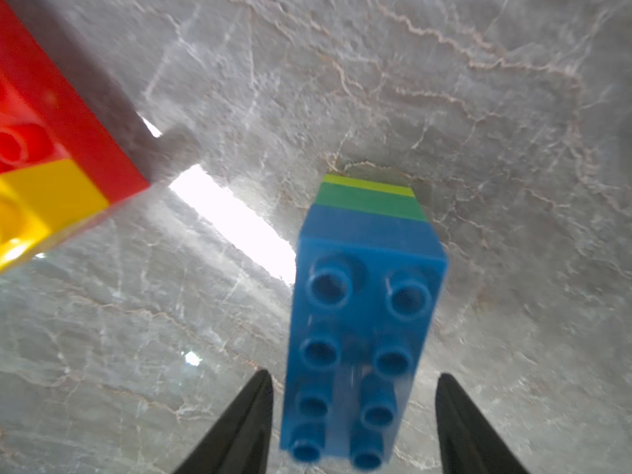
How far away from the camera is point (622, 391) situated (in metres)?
0.128

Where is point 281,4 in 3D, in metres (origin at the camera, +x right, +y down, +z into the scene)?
(-0.010, -0.064, 0.086)

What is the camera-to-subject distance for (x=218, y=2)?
0.088 metres

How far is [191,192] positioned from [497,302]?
12.6 cm

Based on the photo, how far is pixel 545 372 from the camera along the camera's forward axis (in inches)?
5.03

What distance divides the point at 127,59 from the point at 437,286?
110mm

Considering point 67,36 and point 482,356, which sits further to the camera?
point 482,356

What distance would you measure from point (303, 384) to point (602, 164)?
0.384ft

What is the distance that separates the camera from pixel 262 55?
92 millimetres

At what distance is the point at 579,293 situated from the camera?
4.37 inches

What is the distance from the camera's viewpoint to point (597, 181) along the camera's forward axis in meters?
0.094

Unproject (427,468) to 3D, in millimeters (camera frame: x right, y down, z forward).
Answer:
(60, 114, 159)

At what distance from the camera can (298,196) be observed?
108mm

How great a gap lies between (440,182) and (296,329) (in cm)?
6.8

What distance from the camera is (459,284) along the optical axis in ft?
0.378

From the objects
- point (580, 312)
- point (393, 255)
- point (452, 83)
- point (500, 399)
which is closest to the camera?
point (393, 255)

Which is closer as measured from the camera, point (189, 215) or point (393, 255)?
point (393, 255)

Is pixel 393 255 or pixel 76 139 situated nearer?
pixel 393 255

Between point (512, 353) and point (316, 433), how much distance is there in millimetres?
98

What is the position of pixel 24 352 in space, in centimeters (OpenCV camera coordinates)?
(-12.6, 4.6, 14.9)

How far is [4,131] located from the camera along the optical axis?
0.089 meters

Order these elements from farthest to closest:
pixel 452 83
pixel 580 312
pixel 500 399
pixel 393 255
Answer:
pixel 500 399 → pixel 580 312 → pixel 452 83 → pixel 393 255

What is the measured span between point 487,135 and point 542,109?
0.019 meters
